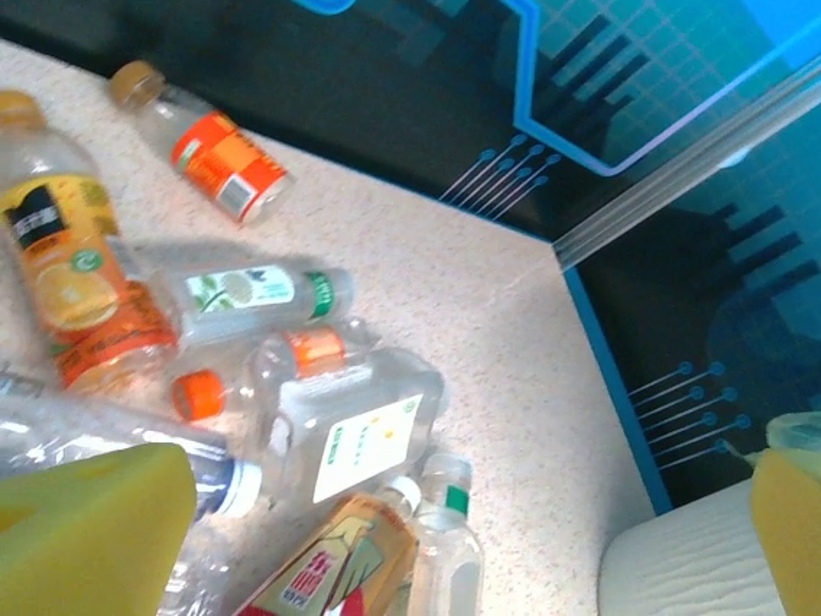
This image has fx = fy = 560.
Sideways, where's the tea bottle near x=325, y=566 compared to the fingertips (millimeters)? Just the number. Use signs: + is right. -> -83
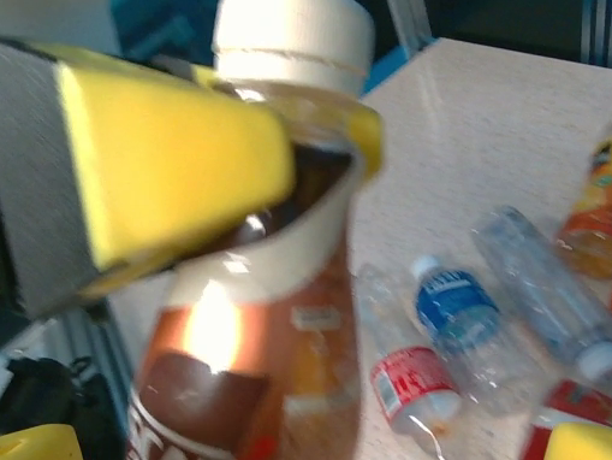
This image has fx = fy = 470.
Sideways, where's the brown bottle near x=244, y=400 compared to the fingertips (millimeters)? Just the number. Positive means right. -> -13
